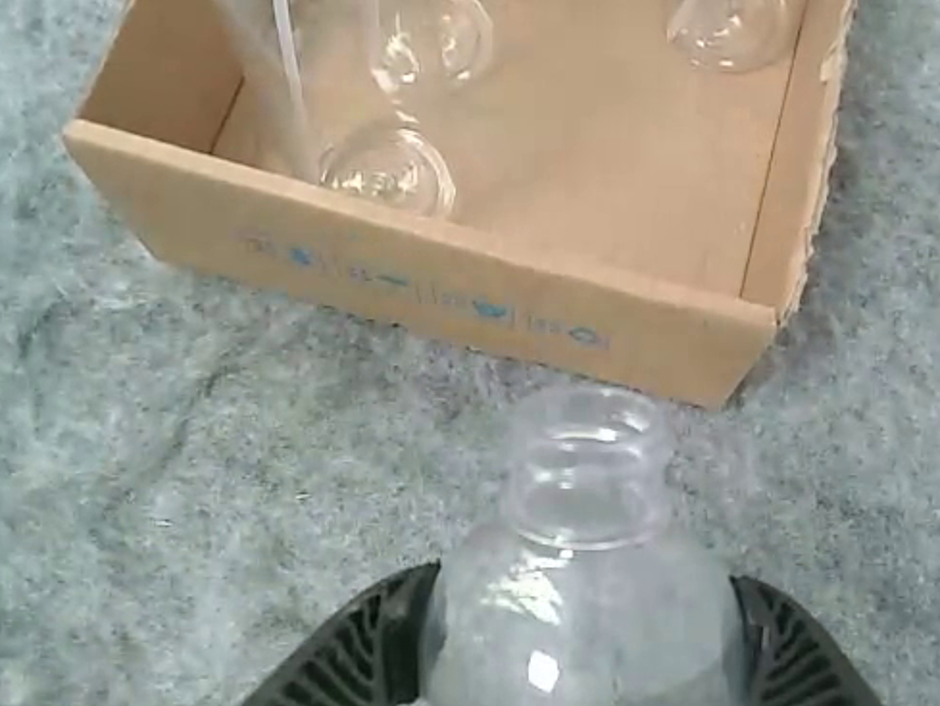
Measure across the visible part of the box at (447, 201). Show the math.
True size ≈ 16.3 cm
Edges: (108, 201), (823, 201)
Apparent size = 823 - 108 = 715 px
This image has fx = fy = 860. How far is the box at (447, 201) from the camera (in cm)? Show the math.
Depth = focal length * true size / apparent size = 860 * 16.3 / 715 = 19.6 cm
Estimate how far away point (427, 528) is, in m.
0.211
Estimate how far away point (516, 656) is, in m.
0.120
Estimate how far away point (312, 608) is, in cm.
20.5
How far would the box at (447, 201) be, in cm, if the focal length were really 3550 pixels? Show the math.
Depth = focal length * true size / apparent size = 3550 * 16.3 / 715 = 80.9 cm
